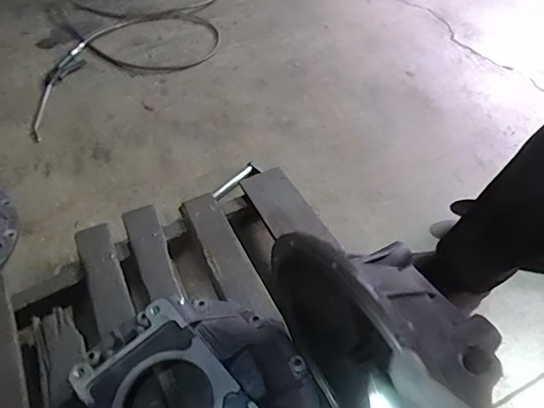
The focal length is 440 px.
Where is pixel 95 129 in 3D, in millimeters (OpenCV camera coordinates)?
(-475, -202, 1172)

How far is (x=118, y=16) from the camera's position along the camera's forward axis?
1.55 metres

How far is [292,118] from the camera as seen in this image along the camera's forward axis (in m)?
1.20

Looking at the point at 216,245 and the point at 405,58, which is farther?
the point at 405,58

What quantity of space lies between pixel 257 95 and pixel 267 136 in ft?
0.57

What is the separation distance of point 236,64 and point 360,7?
1.724 ft

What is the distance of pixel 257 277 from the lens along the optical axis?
0.80m

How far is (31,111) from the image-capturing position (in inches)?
47.82

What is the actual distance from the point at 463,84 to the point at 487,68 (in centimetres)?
10.7

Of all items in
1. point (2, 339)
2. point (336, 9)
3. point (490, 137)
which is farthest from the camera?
point (336, 9)

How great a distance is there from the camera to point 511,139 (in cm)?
112.7

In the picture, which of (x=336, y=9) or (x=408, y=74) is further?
(x=336, y=9)

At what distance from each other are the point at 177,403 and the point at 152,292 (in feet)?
0.69

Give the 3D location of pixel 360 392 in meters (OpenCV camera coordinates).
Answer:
(0.138, 0.293, 0.676)

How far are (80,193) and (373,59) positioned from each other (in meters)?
0.93

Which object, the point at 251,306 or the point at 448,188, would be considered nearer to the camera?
the point at 251,306

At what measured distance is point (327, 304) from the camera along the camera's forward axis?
71.4 centimetres

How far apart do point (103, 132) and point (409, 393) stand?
1.05 metres

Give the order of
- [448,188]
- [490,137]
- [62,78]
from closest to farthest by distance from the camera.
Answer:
[448,188]
[490,137]
[62,78]

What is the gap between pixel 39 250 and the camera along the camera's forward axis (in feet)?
3.05

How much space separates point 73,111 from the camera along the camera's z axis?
3.931ft

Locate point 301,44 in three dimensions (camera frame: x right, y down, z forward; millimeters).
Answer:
(93, -509, 1390)

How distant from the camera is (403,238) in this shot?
3.132 ft
